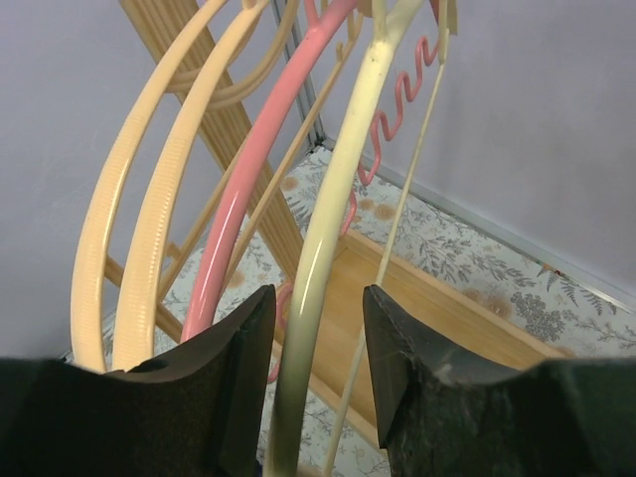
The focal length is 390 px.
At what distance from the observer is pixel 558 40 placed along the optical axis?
0.413 m

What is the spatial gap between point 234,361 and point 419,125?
2.109 ft

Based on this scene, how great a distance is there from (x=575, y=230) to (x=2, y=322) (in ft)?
2.977

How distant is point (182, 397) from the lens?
5.0 cm

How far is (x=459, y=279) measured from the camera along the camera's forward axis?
0.633 meters

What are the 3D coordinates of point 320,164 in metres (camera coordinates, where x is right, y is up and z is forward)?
(-0.002, 0.170, 0.844)

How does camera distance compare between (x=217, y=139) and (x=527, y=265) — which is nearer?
(x=217, y=139)

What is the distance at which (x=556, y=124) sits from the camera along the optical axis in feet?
1.579

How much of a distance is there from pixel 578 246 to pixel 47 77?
31.16 inches

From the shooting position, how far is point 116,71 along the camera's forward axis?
21.81 inches

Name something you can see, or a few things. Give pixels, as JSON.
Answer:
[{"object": "cream hanger", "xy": [328, 238]}]

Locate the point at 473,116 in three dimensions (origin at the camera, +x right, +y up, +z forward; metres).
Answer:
(0.221, 0.184, 0.563)

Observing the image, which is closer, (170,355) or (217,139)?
(170,355)

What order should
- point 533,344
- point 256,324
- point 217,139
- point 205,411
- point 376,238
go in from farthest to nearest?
point 376,238 → point 533,344 → point 217,139 → point 256,324 → point 205,411

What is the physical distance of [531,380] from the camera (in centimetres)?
3.6

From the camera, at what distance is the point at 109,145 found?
600 mm

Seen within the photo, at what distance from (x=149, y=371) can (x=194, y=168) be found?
711 mm

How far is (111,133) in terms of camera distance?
1.945ft
